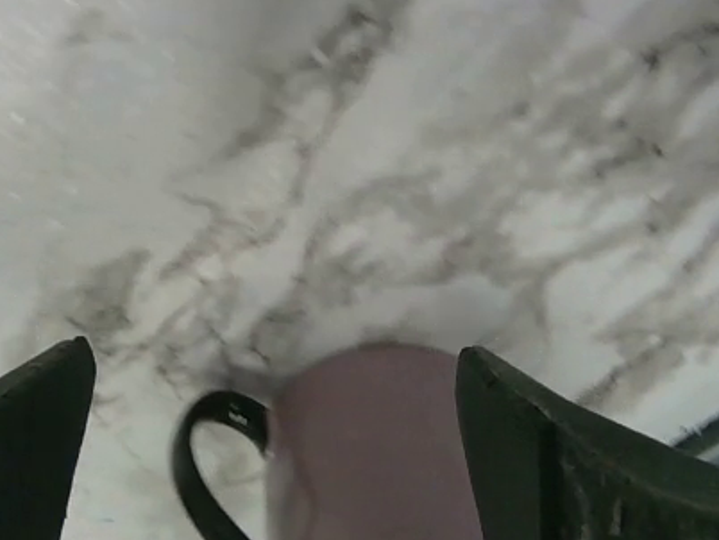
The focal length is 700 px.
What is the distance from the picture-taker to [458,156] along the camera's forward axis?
20.4 centimetres

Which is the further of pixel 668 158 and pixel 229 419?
pixel 229 419

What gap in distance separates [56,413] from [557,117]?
0.151 meters

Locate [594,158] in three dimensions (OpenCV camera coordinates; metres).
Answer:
(0.068, -0.032, 0.209)

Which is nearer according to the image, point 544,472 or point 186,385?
point 544,472

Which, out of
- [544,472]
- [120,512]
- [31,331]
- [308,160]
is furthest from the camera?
[120,512]

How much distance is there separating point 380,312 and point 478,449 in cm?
10.2

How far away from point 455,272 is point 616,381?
8.2 centimetres

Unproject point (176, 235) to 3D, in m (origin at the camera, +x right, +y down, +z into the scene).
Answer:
(-0.055, -0.010, 0.208)

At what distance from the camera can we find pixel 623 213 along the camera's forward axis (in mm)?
221

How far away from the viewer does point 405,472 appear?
19.8 cm

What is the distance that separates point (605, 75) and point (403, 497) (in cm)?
12.7

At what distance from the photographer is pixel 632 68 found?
195mm

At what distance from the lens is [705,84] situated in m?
0.200

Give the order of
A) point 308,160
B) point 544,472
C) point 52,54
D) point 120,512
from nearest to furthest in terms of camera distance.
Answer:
1. point 544,472
2. point 52,54
3. point 308,160
4. point 120,512

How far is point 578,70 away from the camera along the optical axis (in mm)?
194

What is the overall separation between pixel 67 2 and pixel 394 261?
4.65 inches

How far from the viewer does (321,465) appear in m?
0.207

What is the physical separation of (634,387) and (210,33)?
19.4 cm

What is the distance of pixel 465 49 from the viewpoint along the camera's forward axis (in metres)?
0.187

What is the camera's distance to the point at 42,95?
7.08 inches

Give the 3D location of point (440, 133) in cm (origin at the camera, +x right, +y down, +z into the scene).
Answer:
(2.2, -3.8, 19.9)

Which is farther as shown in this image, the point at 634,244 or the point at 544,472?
the point at 634,244
